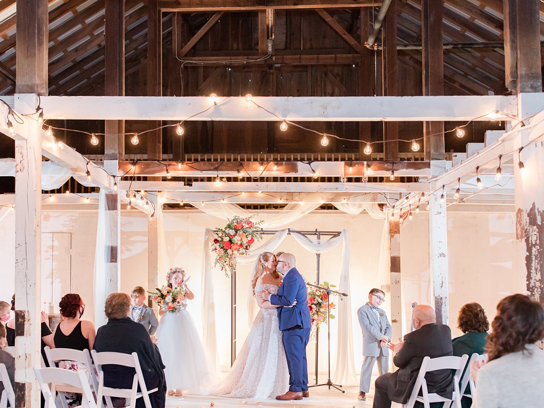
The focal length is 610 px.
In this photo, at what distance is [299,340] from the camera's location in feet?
28.1

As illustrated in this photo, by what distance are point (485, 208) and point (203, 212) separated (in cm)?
602

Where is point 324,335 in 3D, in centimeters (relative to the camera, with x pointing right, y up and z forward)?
(113, -284, 1306)

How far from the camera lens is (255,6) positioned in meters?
11.7

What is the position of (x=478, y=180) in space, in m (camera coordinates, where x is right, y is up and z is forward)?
(2.24, 0.26, 6.60)

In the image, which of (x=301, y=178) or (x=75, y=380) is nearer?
(x=75, y=380)

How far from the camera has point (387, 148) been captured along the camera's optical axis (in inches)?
471

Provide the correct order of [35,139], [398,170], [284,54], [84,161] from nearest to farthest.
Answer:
[35,139], [84,161], [398,170], [284,54]

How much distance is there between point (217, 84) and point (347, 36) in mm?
3262

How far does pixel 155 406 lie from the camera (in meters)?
6.25

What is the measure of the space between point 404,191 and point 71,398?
18.4 ft

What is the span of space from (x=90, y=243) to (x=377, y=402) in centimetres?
880

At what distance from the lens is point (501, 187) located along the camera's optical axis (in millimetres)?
9132

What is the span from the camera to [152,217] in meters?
11.1

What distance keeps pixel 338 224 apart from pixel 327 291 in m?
3.59

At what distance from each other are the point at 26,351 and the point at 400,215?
7468mm

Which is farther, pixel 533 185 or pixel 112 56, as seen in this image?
pixel 112 56

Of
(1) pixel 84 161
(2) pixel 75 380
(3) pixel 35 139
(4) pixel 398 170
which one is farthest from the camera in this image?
(4) pixel 398 170

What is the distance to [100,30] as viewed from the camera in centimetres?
1283

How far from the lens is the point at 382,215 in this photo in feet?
37.6

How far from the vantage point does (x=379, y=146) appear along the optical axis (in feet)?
46.7

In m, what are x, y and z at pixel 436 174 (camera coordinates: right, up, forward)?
(2.30, 0.41, 8.52)

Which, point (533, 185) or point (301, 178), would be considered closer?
point (533, 185)
